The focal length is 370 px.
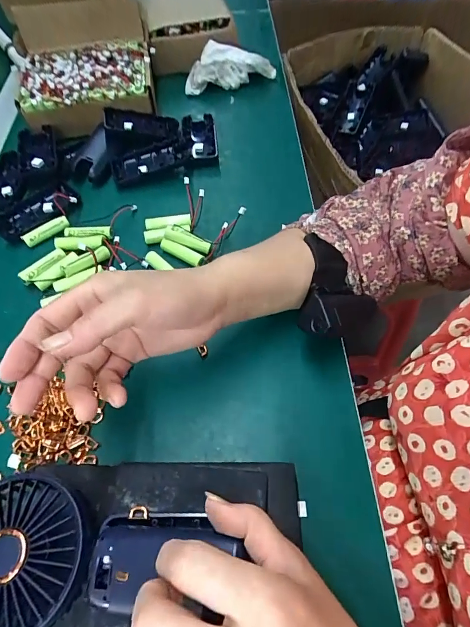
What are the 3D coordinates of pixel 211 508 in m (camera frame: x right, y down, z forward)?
(-0.013, 0.111, 0.208)

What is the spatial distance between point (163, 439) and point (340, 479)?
14.3 cm

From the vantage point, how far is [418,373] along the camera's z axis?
0.852 feet

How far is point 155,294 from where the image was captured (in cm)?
23.1

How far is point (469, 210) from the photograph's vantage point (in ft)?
0.849

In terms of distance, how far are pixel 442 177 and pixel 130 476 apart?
1.034ft

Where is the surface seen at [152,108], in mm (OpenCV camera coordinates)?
(-110, -275, 491)

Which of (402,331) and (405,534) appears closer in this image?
(405,534)

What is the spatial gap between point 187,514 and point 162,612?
90 mm

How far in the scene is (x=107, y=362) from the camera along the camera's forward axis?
0.877 feet

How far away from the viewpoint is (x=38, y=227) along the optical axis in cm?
40.5

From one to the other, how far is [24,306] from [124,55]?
39.4 centimetres

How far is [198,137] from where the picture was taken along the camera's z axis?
49.1cm

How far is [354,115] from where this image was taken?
0.609 m

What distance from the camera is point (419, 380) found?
0.845 feet

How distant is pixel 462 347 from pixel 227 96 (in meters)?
0.477

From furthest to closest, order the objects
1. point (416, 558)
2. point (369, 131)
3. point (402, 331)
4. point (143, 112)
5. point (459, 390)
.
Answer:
point (402, 331), point (369, 131), point (143, 112), point (416, 558), point (459, 390)

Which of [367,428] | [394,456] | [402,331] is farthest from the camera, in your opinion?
[402,331]

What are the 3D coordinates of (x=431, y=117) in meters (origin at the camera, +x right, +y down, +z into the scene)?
(0.335, -0.334, 0.625)

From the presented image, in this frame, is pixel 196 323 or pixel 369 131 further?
pixel 369 131

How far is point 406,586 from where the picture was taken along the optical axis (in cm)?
26.2

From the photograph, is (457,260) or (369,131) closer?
(457,260)

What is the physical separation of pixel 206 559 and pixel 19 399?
14.8 centimetres
